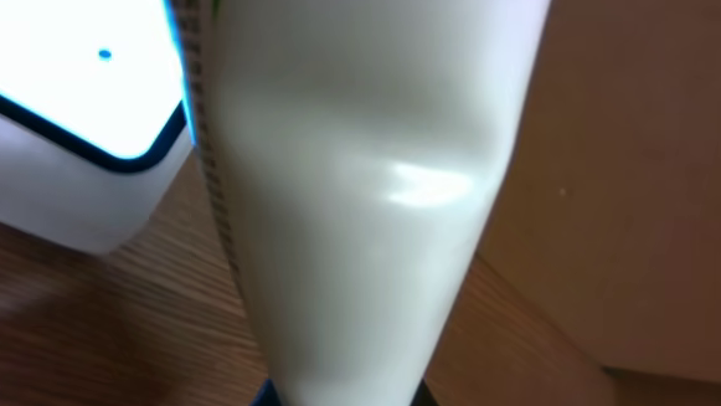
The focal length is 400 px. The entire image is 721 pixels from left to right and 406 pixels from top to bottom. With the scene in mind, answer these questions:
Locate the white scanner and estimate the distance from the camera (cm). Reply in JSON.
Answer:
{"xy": [63, 94], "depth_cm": 12.9}

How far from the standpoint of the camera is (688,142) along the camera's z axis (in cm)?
24.3

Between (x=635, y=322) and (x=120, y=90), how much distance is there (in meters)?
0.552

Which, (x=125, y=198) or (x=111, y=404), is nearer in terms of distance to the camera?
(x=125, y=198)

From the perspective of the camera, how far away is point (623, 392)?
2.069ft

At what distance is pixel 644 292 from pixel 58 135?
489 mm

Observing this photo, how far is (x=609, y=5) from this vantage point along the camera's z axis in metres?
0.191

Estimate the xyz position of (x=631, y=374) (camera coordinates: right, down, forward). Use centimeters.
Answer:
(41.4, 26.2, 62.8)

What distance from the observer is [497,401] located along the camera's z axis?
416 mm

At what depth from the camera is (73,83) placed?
13.1 centimetres

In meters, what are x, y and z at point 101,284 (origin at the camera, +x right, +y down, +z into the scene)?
(-0.125, 0.039, 0.187)

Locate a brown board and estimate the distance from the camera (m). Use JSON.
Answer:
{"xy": [645, 168], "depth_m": 0.270}

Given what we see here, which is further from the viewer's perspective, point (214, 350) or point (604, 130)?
point (604, 130)

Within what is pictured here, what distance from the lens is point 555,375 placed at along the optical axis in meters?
0.521

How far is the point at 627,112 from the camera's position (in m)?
0.238

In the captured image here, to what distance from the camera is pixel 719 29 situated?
7.36 inches

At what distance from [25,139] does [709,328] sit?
586 mm

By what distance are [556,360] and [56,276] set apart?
0.553 meters

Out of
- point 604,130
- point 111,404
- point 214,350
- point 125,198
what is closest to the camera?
point 125,198
